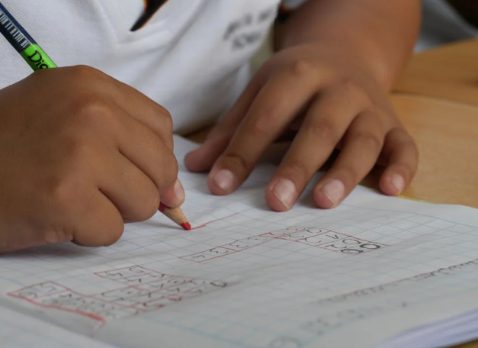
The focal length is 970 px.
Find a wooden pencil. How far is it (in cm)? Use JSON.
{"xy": [175, 216], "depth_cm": 36.2}
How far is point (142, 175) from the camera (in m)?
0.341
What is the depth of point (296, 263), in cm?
32.4
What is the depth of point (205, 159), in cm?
42.4
